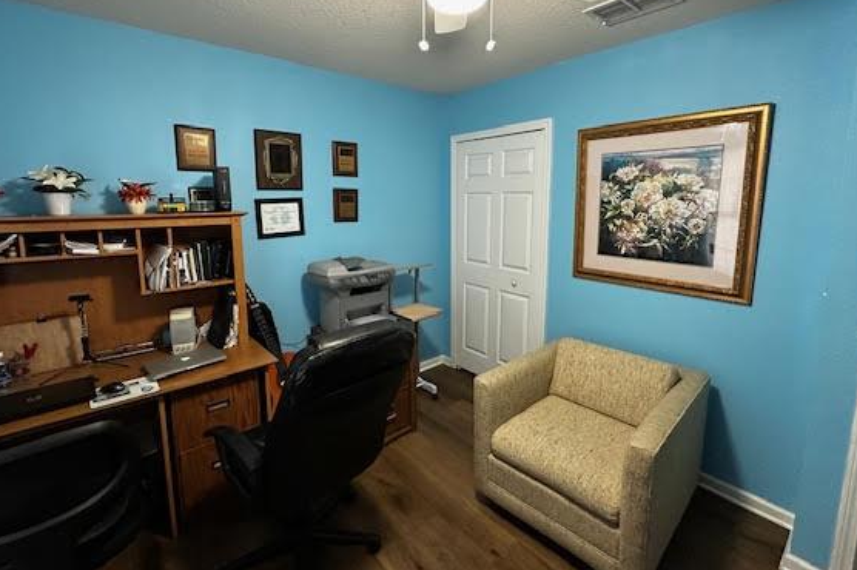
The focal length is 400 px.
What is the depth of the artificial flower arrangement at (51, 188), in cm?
169.7
